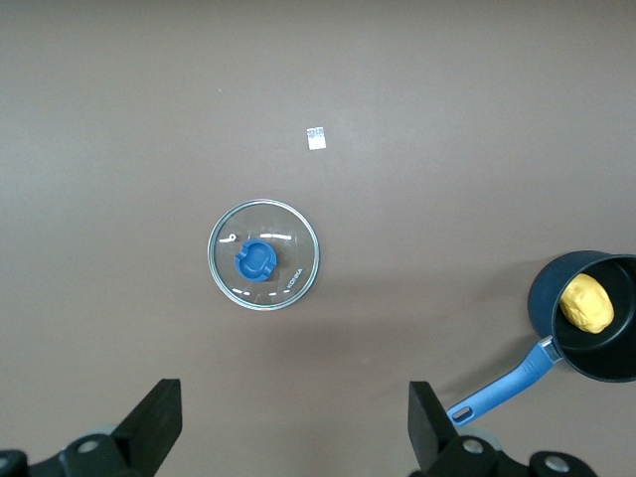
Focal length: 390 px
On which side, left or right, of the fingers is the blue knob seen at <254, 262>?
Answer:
left
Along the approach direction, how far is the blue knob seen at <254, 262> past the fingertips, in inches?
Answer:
15.0
